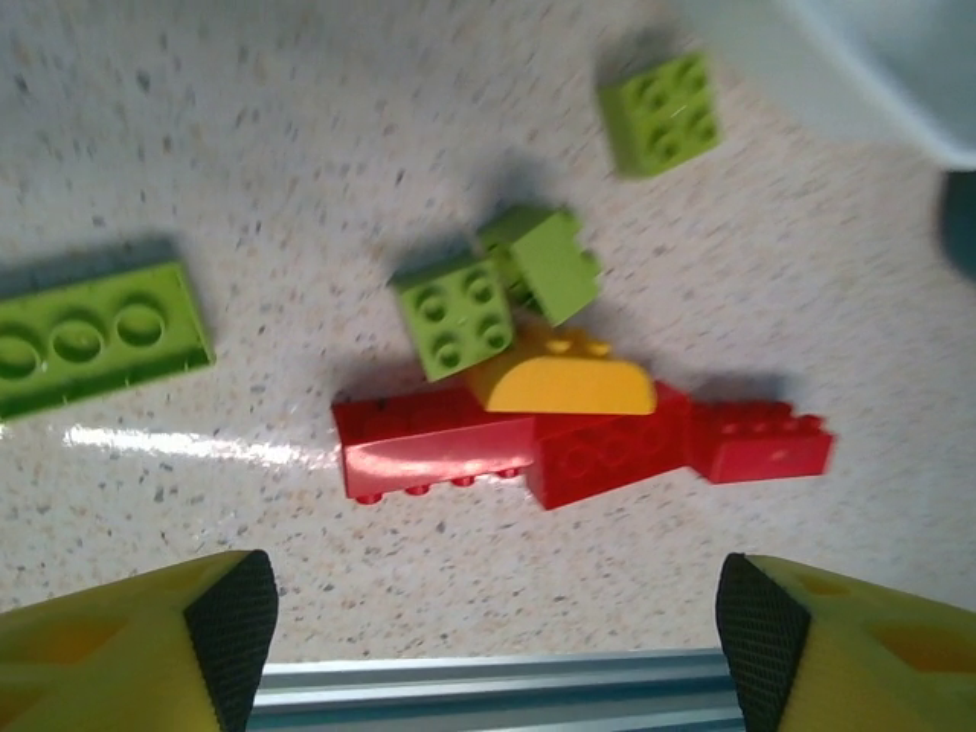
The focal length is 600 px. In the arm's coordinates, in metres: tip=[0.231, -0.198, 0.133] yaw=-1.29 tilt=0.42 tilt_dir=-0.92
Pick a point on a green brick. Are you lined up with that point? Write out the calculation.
Green brick: pixel (99, 336)
Where the gripper would land: (359, 360)
Error right in the image ≈ -0.071 m
Error up in the image ≈ 0.020 m
Image right, in the arm's axes = (cos(yaw), sin(yaw)) = (cos(-1.29), sin(-1.29)) = (0.277, -0.961)
Image up, in the arm's axes = (-sin(yaw), cos(yaw)) = (0.961, 0.277)
Move = error right * image right + error up * image up = -0.071 * (0.277, -0.961) + 0.020 * (0.961, 0.277) = (0.000, 0.074) m
Goal = tip + move = (0.231, -0.198) + (0.000, 0.074) = (0.231, -0.124) m
Distance to move = sqrt(0.000^2 + 0.074^2) = 0.074 m
Lined up (within 0.02 m)? 0.074 >= 0.02, so no
